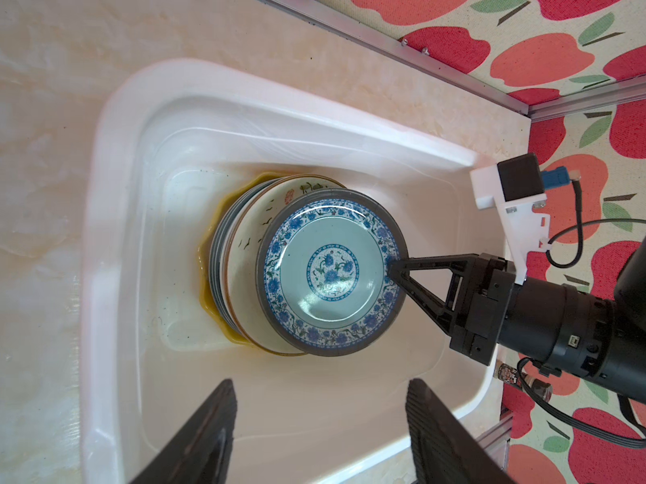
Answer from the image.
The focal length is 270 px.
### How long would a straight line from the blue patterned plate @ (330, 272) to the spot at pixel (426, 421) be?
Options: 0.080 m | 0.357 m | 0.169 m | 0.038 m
0.169 m

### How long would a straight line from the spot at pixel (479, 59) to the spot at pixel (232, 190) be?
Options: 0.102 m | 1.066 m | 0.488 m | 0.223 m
0.488 m

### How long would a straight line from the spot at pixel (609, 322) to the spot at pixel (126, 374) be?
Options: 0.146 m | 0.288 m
0.288 m

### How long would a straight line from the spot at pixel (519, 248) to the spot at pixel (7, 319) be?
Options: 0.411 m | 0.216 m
0.411 m

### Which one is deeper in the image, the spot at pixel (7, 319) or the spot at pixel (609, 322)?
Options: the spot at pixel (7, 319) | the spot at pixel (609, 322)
the spot at pixel (7, 319)

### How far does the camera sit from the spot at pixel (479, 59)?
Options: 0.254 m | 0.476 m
0.476 m

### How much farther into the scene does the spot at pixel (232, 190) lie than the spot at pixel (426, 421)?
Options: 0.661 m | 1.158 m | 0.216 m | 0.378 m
0.216 m

